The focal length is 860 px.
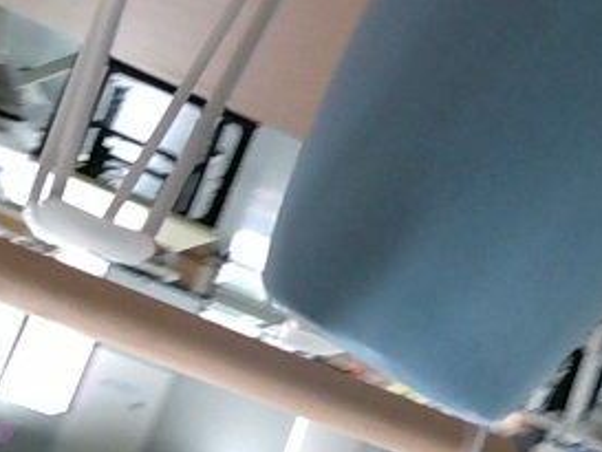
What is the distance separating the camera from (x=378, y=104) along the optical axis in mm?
161

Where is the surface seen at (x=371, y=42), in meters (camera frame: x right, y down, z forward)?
(0.014, -0.036, 0.169)

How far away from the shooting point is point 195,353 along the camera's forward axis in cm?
19.2

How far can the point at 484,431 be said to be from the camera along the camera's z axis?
8.16 inches

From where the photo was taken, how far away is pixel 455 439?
0.673ft

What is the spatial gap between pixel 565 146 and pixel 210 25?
382mm

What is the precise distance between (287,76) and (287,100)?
49 mm

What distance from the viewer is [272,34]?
0.477 m

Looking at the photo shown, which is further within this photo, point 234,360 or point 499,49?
point 234,360

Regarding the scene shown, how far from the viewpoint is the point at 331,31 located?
440 mm

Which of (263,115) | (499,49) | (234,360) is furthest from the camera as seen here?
(263,115)

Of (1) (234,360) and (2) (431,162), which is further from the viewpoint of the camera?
(1) (234,360)

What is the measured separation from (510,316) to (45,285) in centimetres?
9.7

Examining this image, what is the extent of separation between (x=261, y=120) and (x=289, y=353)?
47.4 centimetres

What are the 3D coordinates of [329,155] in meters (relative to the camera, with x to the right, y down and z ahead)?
(0.006, -0.014, 0.168)

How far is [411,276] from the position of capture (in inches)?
6.05

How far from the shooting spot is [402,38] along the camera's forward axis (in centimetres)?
16.1

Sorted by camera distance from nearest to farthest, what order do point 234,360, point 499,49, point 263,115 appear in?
point 499,49 → point 234,360 → point 263,115

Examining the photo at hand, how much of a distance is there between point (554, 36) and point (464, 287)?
4.7 centimetres

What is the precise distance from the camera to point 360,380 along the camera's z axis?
8.21 inches

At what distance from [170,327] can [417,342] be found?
6.1 centimetres

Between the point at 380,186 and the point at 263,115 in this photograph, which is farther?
the point at 263,115

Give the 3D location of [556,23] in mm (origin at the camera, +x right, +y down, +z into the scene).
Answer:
(44, -35, 145)
